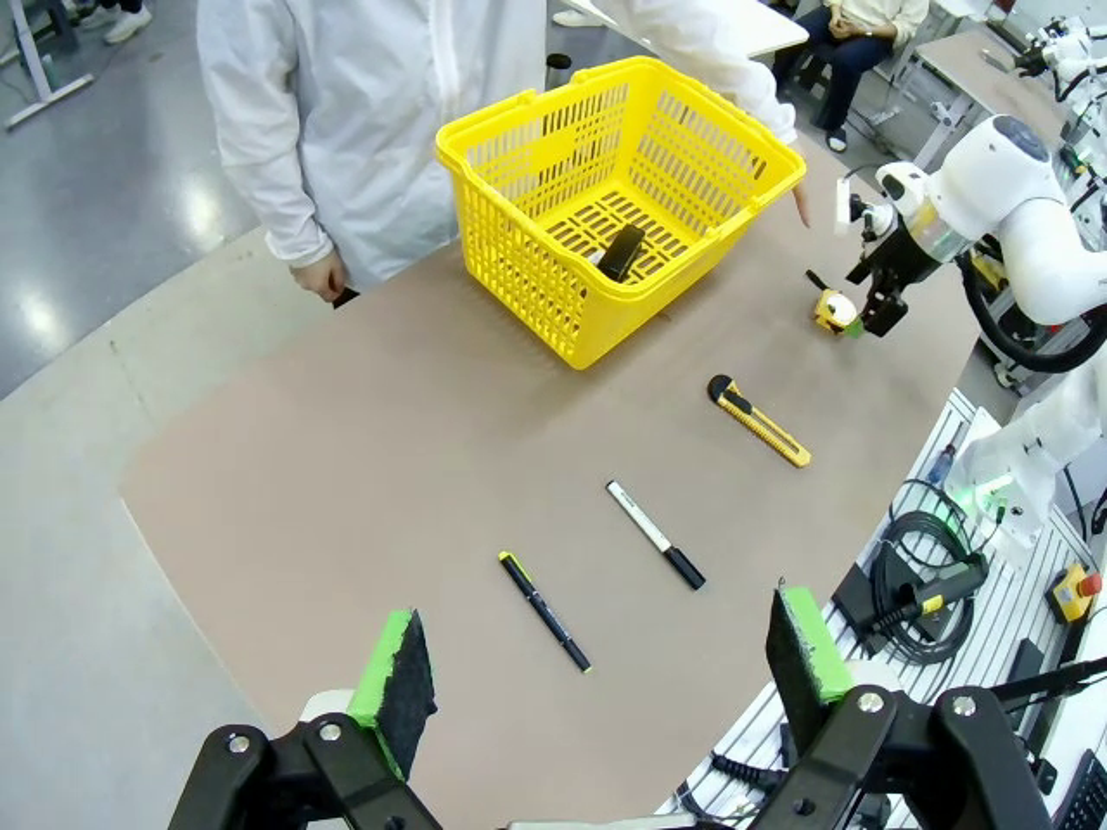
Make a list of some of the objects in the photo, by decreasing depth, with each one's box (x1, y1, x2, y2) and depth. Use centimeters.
- yellow tape measure: [813, 289, 860, 335], 76.5 cm
- black plastic object: [1005, 638, 1045, 731], 74.1 cm
- yellow plastic basket: [438, 57, 804, 368], 71.1 cm
- black plastic object: [597, 225, 645, 284], 70.8 cm
- yellow utility knife: [707, 375, 811, 467], 68.7 cm
- black plastic object: [778, 721, 799, 768], 64.7 cm
- black plastic object: [711, 752, 785, 794], 62.8 cm
- white marker pen: [605, 479, 706, 590], 58.9 cm

